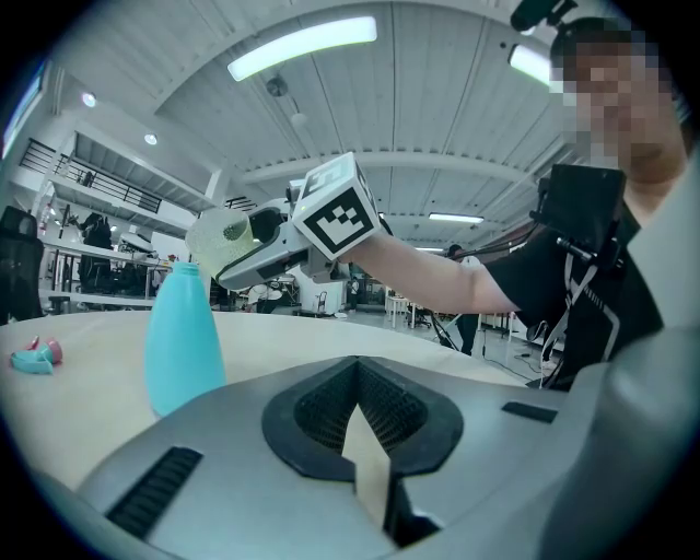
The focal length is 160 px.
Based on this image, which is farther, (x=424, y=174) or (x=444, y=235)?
(x=444, y=235)

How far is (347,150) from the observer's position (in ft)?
6.742

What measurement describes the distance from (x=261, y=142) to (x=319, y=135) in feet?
2.883

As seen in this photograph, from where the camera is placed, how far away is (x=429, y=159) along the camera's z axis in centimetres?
192.3

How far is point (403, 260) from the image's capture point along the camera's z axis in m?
0.216

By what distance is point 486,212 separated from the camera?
3096mm

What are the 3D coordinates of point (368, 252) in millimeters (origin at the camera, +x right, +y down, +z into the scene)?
(19, -32, 208)

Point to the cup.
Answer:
(224, 240)

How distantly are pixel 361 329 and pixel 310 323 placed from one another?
0.194 m

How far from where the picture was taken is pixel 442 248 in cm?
489.1

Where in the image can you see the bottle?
[182, 340]

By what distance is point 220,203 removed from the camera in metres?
2.013

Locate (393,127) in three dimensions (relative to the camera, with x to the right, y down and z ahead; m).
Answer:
(0.492, -1.856, 1.590)

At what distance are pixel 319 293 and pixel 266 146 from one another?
4.026 metres

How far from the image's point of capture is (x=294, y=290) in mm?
5073

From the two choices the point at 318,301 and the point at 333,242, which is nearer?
the point at 333,242

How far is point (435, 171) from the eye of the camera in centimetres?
225.5

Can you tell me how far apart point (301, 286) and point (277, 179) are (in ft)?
10.750

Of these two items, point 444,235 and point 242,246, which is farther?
point 444,235
